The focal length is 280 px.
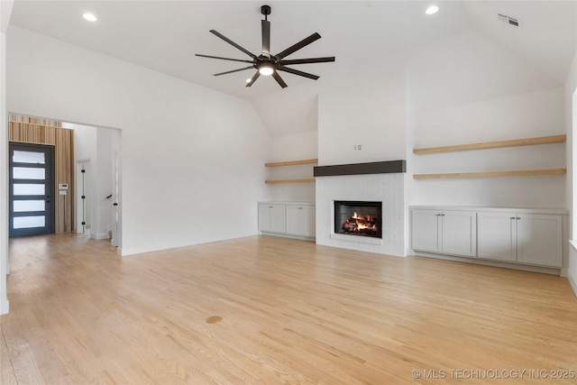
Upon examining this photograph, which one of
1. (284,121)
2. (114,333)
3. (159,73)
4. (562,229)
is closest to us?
(114,333)

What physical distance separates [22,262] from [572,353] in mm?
7139

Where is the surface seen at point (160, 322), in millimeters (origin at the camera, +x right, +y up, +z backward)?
(-1159, -1179, -2586)

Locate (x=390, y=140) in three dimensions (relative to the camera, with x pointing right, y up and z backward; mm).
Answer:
(1887, 964, -5250)

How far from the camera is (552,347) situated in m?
2.12

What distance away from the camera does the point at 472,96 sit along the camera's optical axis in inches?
192

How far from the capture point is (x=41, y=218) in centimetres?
823

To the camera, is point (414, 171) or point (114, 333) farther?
point (414, 171)

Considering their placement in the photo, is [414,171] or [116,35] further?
[414,171]

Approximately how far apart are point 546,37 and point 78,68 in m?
6.55

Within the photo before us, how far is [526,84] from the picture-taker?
4.36 metres

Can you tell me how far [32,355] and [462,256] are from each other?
5.32 m

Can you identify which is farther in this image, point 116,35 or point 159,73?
point 159,73

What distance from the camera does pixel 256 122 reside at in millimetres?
7758

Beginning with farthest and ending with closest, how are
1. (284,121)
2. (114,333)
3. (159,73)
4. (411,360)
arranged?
1. (284,121)
2. (159,73)
3. (114,333)
4. (411,360)

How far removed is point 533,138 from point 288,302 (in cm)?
436

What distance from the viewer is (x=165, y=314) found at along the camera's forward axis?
2.76 metres

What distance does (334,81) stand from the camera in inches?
231

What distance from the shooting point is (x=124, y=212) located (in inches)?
206

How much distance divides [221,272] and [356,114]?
12.7 ft

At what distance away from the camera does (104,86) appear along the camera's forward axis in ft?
16.3

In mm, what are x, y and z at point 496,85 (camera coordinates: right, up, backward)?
(3333, 1721, -4566)

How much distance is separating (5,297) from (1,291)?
95mm
